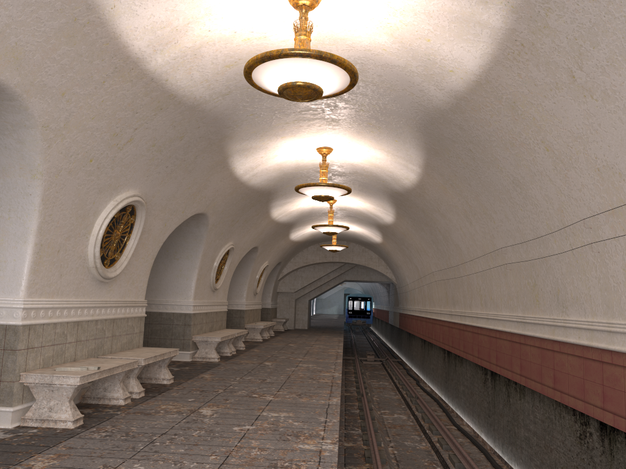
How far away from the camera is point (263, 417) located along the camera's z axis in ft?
19.9

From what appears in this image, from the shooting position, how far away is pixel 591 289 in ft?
17.3

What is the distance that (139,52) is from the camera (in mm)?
4983

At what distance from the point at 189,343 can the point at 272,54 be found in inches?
318

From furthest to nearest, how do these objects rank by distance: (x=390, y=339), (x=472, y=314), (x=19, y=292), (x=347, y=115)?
(x=390, y=339)
(x=472, y=314)
(x=347, y=115)
(x=19, y=292)

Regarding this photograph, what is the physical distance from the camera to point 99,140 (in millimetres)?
5657

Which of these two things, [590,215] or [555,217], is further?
[555,217]

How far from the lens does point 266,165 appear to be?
32.7 ft

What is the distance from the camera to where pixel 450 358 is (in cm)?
1279

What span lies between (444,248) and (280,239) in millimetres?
7411

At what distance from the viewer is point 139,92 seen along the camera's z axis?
554 cm

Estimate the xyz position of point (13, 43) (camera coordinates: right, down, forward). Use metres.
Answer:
(-2.16, -1.39, 3.92)

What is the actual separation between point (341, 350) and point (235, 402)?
841cm

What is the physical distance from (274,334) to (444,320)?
8881mm

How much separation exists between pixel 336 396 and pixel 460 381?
511 cm

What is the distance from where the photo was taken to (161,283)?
11.4 meters

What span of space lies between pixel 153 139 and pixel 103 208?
3.37 ft

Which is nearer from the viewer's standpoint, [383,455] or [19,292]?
[19,292]

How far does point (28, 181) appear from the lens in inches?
203

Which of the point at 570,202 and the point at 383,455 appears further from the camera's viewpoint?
the point at 383,455

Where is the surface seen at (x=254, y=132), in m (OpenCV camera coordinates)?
(-0.89, -1.53, 8.15)

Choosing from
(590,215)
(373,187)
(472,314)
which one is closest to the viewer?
(590,215)

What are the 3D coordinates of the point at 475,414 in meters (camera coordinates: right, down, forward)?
(3.08, 3.42, 10.29)
